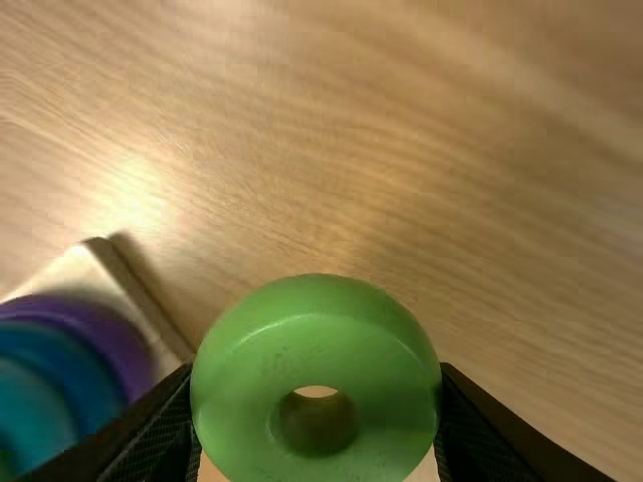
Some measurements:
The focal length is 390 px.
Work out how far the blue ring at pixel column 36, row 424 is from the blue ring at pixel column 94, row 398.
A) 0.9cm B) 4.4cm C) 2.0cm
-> C
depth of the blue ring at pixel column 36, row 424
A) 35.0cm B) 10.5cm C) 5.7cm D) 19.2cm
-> B
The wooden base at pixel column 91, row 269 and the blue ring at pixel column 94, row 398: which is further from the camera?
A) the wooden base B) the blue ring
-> A
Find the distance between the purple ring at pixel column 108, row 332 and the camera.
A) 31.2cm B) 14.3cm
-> B
